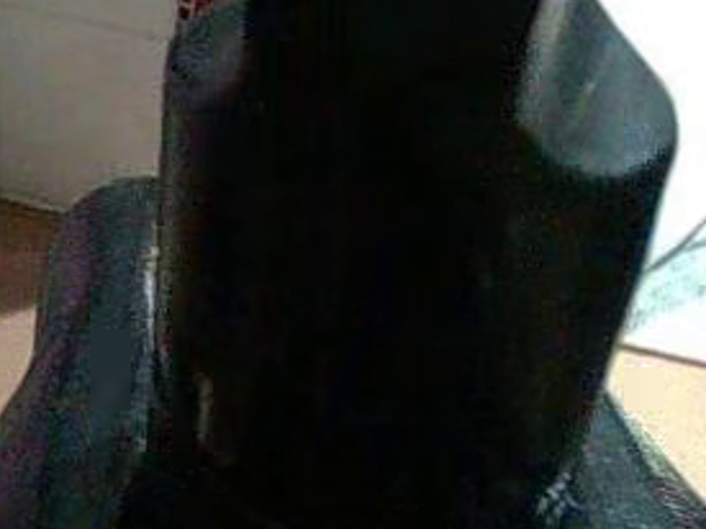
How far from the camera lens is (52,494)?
0.058m

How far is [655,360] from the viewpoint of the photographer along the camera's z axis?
3.686 ft

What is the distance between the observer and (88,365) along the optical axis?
0.214ft

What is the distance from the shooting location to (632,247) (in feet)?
0.201

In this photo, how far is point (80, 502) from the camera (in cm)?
5.8

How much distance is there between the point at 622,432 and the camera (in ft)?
0.228

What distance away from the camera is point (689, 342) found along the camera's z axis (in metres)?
1.145

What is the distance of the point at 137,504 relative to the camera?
6.0cm

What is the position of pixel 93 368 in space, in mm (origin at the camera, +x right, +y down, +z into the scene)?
(-16, 7, 65)

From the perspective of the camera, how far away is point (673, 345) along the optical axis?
113.8cm

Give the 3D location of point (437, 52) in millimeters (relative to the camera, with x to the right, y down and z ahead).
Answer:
(5, -12, 59)
